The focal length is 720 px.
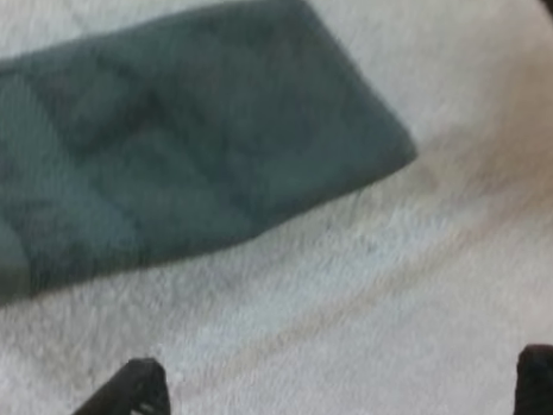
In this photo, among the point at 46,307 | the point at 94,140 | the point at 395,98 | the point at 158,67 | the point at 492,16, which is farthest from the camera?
the point at 492,16

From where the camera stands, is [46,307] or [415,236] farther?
[415,236]

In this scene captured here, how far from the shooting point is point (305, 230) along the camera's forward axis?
433 mm

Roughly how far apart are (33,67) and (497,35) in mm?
381

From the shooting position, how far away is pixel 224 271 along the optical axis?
398 millimetres

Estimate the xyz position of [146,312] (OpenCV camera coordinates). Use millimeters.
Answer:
(-65, 53, 369)

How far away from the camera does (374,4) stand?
1.797ft

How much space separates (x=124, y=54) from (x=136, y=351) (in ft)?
0.571

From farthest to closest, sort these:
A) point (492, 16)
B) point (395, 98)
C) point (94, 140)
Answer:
point (492, 16) → point (395, 98) → point (94, 140)

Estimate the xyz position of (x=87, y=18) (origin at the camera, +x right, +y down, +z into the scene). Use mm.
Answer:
(-108, -108, 426)

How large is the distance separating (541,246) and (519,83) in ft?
0.483

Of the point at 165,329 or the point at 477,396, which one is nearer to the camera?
the point at 165,329

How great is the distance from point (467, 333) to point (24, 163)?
0.923 ft

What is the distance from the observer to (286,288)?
16.16 inches

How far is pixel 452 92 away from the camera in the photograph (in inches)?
21.54

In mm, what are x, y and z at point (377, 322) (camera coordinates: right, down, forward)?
(60, 69, 429)

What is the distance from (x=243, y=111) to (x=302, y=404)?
0.589 feet

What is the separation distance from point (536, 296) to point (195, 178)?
0.836ft

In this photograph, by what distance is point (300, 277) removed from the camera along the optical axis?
1.371 ft

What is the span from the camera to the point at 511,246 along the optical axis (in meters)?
0.507

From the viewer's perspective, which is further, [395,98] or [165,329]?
[395,98]

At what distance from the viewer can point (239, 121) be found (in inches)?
17.46

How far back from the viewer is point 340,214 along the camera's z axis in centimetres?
45.0
